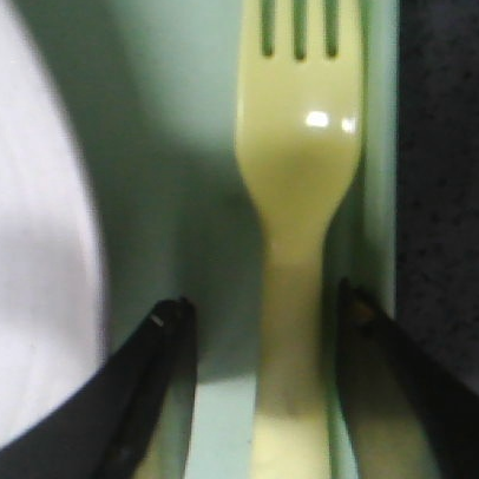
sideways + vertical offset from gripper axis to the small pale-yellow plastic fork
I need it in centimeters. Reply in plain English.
To aim the arm at the small pale-yellow plastic fork, jog it 0.6 cm to the right and 4.6 cm up.
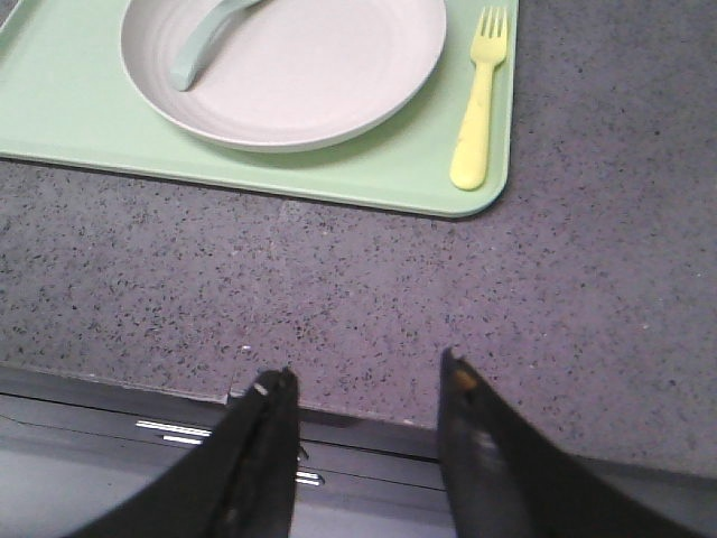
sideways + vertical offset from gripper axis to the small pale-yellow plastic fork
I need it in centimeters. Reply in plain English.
To aim the arm at the small pale-yellow plastic fork, jog it 9.1 cm to the right and 7.1 cm up.
